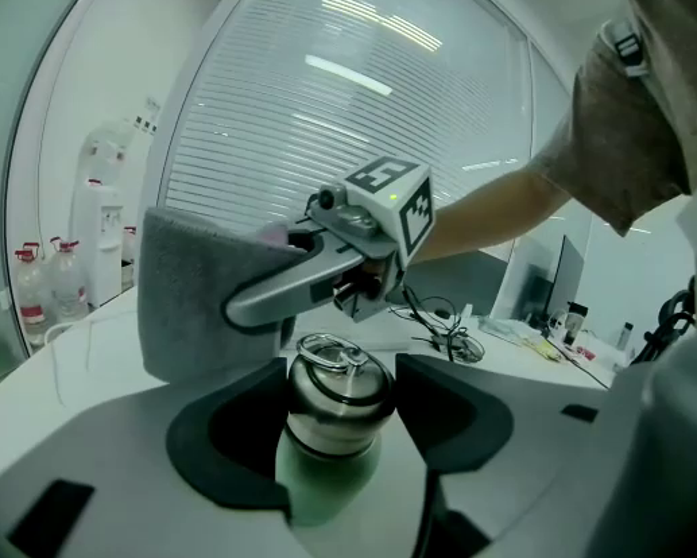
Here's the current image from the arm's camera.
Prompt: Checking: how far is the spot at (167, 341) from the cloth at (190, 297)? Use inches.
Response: 1.6 inches

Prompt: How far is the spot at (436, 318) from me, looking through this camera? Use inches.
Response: 25.0 inches

